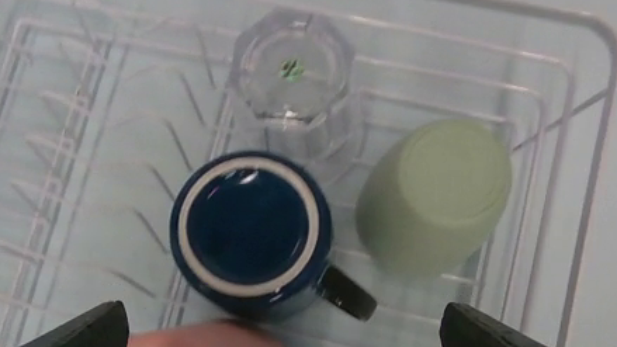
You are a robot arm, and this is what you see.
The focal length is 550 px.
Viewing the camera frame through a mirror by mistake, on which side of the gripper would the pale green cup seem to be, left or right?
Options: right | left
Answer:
left
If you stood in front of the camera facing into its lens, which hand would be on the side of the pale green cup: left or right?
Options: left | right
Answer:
left
